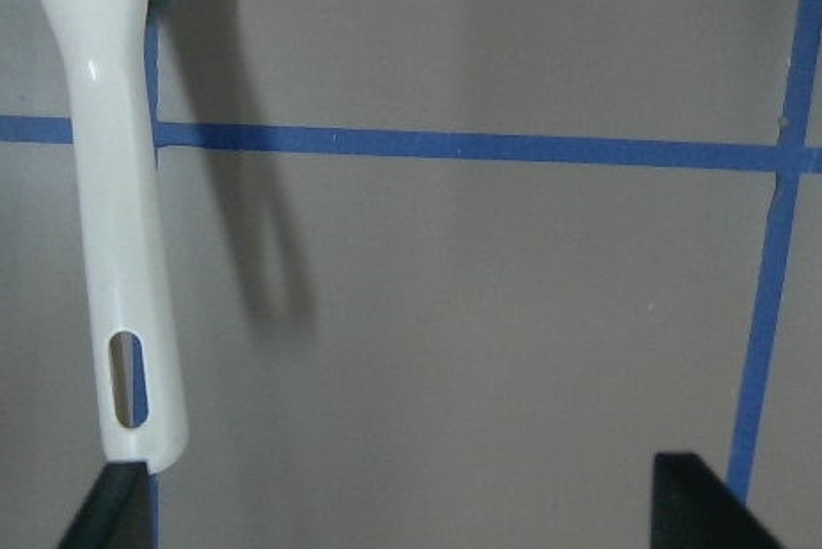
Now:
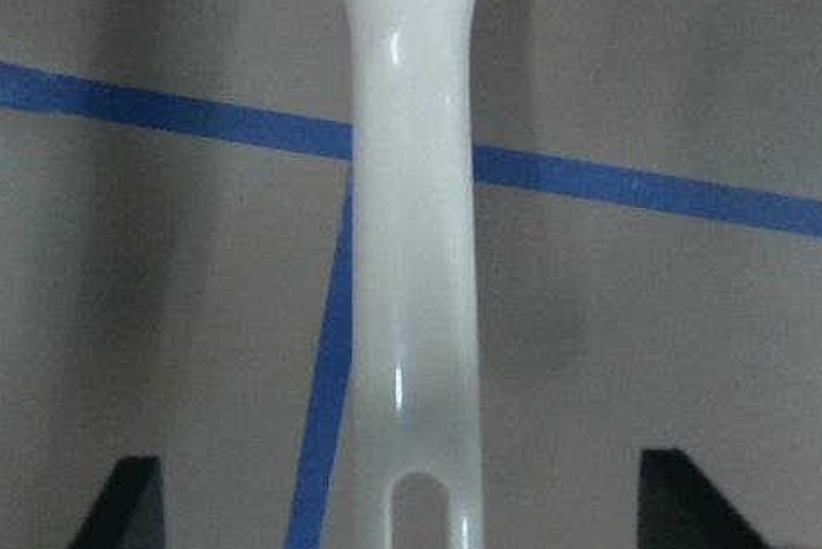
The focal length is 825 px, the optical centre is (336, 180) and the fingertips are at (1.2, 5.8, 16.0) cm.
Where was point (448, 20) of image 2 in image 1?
[120, 46]
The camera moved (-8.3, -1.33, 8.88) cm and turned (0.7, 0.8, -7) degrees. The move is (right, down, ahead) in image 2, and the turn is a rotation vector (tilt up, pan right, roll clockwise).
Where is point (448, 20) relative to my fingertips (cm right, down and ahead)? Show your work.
In image 1: (120, 46)
Lens distortion: small
With the camera's turn undone = (120, 46) rotated by (-0.7, -0.8, 7) degrees = (126, 30)
Disparity in x = 126 - 448 = -322 px
Pixels from centre = 126 - 336 = -210 px
Depth = (focal length × move right - pixels from centre × move ahead) / disparity = (825 × (-8.3) - (-210) × 8.88) / (-322) = (-6847.5 - (-1864.8)) / (-322) = -4982.7 / (-322) = 15.5 cm
Right of the camera = (x - centre x) × depth / focal length = (448 - 336) × 15.5 / 825 = 2.1 cm
Down from the camera = (y - centre y) × depth / focal length = (20 - 180) × 15.5 / 825 = -3.0 cm
From the fingertips = (right, down, depth) - fingertips = (2.1, -3.0, 15.5) - (1.2, 5.8, 16.0) = (0.9, -8.8, -0.5) cm
Between the fingers? no
